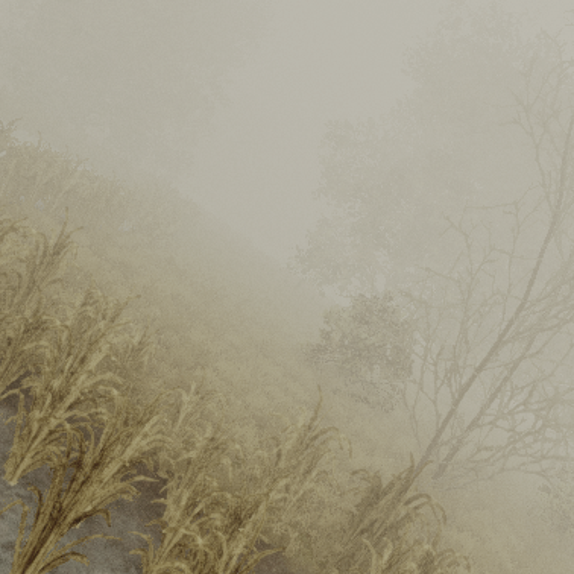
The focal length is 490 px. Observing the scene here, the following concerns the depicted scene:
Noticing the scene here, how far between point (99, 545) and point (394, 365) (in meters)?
9.68

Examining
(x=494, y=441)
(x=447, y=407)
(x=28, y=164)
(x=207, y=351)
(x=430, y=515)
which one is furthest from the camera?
(x=447, y=407)

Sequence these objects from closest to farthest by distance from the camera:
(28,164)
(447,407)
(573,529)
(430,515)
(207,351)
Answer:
1. (430,515)
2. (207,351)
3. (573,529)
4. (28,164)
5. (447,407)

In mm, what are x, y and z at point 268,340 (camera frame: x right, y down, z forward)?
(-491, 1418, 13180)

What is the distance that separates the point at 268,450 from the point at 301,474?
1495mm

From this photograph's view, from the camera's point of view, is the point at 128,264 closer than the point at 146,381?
No

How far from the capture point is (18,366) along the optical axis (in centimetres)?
581

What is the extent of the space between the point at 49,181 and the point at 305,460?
11.3m

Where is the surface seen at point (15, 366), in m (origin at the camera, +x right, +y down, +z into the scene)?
(-3.19, 0.92, 5.82)

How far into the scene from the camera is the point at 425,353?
9609 mm

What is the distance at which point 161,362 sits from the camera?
8.69m

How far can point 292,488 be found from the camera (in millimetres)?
6282

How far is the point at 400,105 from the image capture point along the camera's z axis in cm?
2795

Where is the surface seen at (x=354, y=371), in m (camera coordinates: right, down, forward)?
(1.94, 2.35, 13.92)

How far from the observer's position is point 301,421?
6312 mm

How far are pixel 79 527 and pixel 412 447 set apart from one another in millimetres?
8759

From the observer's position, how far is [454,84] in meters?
22.7

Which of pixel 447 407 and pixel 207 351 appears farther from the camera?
pixel 447 407

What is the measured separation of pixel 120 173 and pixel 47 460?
28521mm

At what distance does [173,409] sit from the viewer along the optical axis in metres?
7.51

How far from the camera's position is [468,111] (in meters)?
21.8
